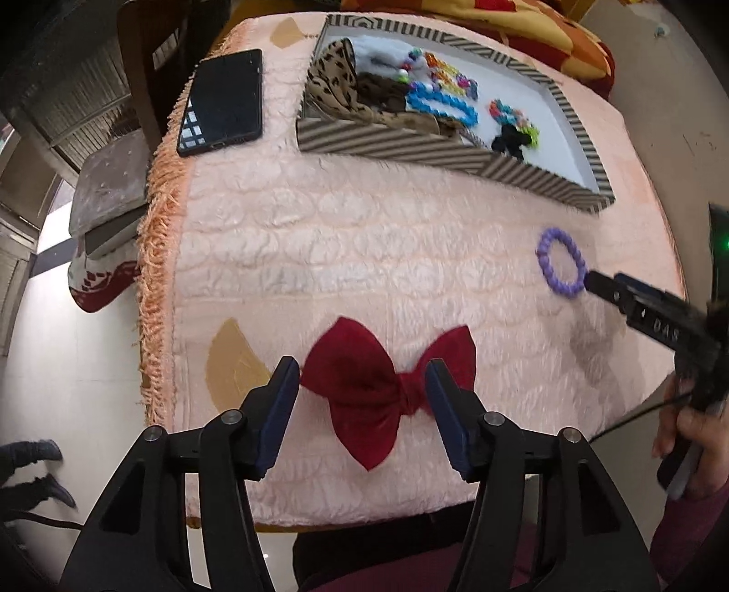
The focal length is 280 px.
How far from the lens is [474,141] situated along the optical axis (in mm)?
213

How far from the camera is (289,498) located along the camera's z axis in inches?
5.41

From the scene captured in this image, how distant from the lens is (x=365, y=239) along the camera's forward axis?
18.5 centimetres

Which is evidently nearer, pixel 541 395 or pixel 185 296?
pixel 185 296

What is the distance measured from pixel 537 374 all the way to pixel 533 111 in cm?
32.3

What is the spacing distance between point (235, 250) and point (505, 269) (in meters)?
0.196

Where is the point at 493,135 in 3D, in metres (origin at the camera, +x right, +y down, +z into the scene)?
(0.132, -0.162, 0.225)

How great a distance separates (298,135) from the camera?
0.561 feet

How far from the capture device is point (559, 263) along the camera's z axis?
0.208 meters

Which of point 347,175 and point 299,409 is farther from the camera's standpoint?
point 347,175

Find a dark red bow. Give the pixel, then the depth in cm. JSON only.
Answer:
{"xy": [387, 382], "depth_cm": 14.8}

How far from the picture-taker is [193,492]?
5.05 inches

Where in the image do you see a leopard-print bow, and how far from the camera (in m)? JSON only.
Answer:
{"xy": [337, 86], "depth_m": 0.160}

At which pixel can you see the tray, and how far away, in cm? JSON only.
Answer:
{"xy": [410, 145], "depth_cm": 18.0}

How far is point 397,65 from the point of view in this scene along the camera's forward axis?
0.202 meters

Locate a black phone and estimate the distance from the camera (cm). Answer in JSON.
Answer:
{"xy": [223, 103], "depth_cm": 18.6}

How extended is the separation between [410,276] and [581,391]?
0.646 ft

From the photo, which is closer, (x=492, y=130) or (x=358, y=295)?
(x=358, y=295)

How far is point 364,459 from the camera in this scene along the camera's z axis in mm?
133

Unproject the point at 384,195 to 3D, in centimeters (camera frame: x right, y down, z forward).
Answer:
(1.7, -7.4, 19.4)

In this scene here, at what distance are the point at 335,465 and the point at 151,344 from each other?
0.143 metres
